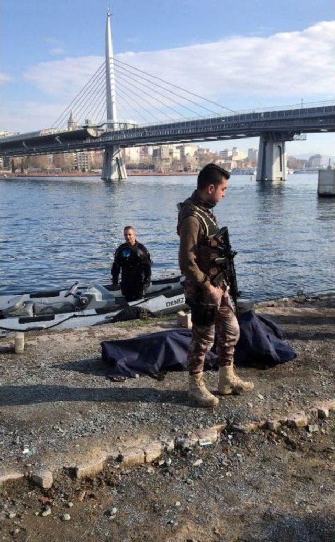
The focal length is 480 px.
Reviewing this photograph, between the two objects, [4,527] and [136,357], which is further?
[136,357]

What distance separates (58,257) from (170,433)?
1898cm

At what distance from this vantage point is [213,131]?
79750mm

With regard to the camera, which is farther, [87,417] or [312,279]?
[312,279]

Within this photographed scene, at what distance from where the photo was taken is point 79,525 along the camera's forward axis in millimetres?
3117

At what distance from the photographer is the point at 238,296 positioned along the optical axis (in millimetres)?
5035

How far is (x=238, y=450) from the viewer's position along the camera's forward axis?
4.00 metres

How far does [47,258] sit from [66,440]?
18.9m

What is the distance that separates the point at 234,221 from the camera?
3812 cm

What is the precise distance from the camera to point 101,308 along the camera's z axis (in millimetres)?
9242

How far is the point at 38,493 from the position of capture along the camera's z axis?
3396 mm

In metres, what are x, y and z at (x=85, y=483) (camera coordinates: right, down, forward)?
(-0.59, 1.54, 3.52)

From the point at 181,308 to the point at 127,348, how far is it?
4.66 m

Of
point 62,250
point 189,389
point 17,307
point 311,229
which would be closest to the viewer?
point 189,389

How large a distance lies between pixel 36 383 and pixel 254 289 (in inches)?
442

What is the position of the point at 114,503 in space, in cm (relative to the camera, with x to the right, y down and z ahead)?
(-36, 160, 333)

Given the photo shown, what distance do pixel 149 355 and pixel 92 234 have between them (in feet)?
82.5

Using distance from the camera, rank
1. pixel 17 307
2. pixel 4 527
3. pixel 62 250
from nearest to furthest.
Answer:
pixel 4 527, pixel 17 307, pixel 62 250

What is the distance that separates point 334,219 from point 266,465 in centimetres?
3647

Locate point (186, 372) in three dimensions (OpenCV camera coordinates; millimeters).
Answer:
(215, 1144, 5465)

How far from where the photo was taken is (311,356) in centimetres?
602

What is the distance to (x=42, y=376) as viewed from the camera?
5.30 metres

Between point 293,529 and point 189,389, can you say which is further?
point 189,389
